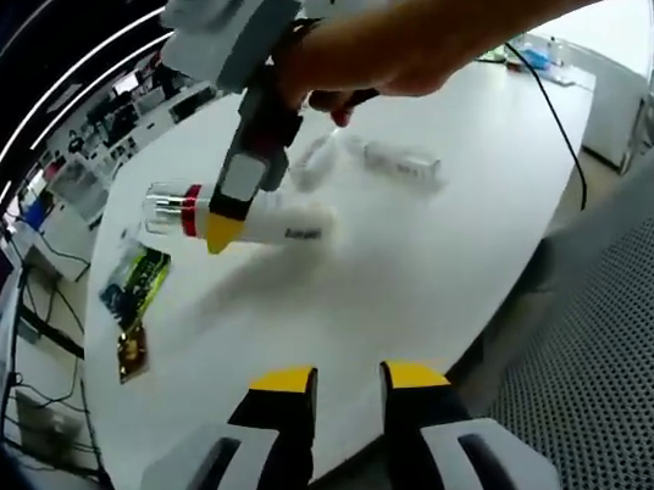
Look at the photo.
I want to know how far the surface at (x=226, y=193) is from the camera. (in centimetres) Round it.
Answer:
Maybe 14 centimetres.
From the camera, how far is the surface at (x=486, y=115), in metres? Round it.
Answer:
I'd estimate 0.34 metres.
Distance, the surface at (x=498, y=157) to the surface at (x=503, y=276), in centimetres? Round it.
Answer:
That's roughly 18 centimetres.
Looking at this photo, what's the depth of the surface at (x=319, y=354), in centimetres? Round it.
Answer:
Roughly 17 centimetres.
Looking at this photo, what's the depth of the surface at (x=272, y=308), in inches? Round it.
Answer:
The camera is 8 inches from the surface at (x=272, y=308).
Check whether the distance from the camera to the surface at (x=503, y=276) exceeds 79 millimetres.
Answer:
Yes.
